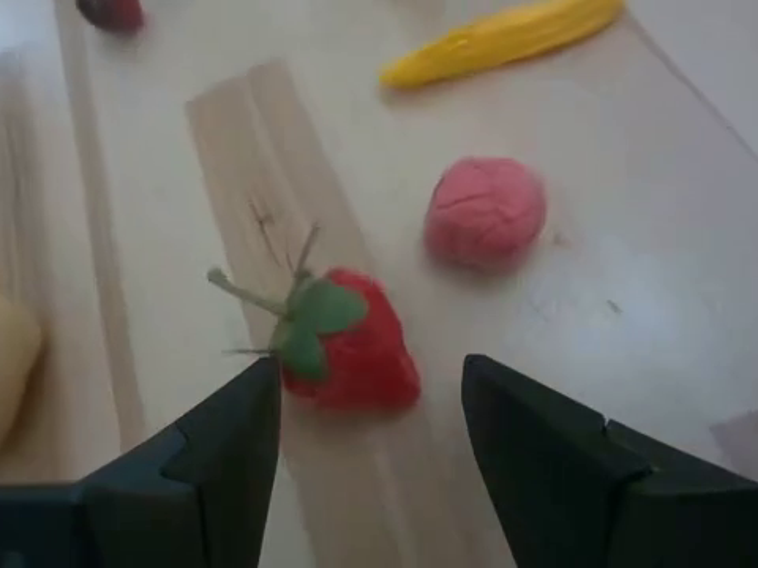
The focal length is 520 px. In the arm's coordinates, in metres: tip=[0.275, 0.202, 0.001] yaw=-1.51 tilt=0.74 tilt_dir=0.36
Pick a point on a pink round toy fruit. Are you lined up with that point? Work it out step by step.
Pink round toy fruit: at (488, 209)
Spot straight below the gripper: (374, 374)
Error right in the image ~ 0.026 m
Error up in the image ~ 0.035 m
Image right, in the arm's axes = (cos(yaw), sin(yaw)) = (cos(-1.51), sin(-1.51)) = (0.061, -0.998)
Image up, in the arm's axes = (-sin(yaw), cos(yaw)) = (0.998, 0.061)
Move = error right * image right + error up * image up = 0.026 * (0.061, -0.998) + 0.035 * (0.998, 0.061) = (0.037, -0.024) m
Target = tip + move = (0.275, 0.202) + (0.037, -0.024) = (0.312, 0.178) m
Distance to move = sqrt(0.037**2 + (-0.024)**2) = 0.044 m
Lined up (within 0.02 m)? 0.044 >= 0.02, so no
